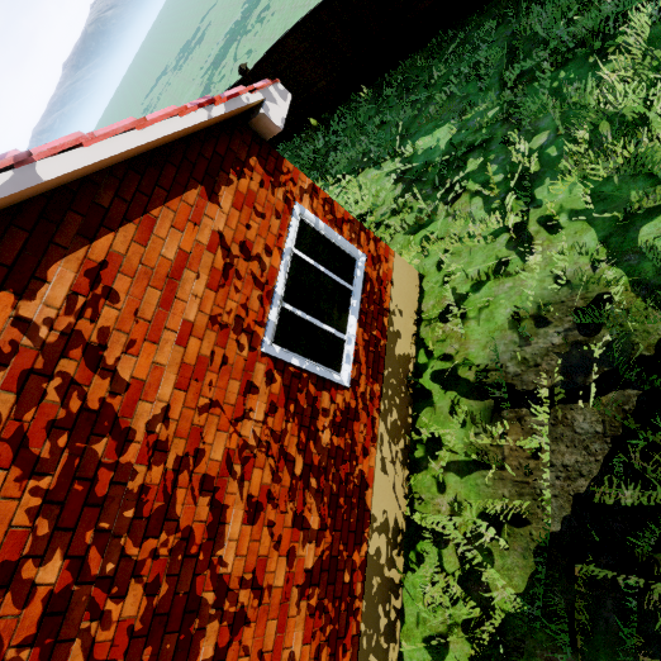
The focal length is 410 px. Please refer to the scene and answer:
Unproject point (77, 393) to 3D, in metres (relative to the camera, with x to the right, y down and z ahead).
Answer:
(-1.83, 0.45, 3.10)

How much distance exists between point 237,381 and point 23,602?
2053 millimetres

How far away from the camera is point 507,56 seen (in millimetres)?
7573

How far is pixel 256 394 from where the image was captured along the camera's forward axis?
4215mm

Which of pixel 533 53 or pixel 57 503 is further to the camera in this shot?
pixel 533 53

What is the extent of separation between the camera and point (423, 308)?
6751 millimetres

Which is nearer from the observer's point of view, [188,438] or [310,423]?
[188,438]

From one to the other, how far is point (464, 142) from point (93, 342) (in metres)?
7.21

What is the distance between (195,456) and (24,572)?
4.13 ft

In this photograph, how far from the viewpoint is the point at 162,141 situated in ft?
12.2

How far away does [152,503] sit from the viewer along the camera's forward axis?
3356 mm

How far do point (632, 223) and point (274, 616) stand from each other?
19.7ft

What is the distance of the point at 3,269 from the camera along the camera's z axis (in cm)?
289

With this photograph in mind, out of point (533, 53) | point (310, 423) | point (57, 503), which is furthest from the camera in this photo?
point (533, 53)

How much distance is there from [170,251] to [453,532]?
4580 mm

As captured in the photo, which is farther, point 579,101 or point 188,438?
point 579,101

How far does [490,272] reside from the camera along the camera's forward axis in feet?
20.0

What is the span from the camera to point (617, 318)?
15.2 feet

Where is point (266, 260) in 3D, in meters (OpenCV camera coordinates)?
(-0.71, -0.81, 4.59)

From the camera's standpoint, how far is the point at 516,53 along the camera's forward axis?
24.4 ft

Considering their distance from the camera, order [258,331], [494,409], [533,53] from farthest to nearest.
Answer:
1. [533,53]
2. [494,409]
3. [258,331]

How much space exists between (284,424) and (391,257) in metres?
3.39

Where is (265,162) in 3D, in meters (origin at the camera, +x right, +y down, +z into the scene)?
(-0.77, -2.03, 4.82)
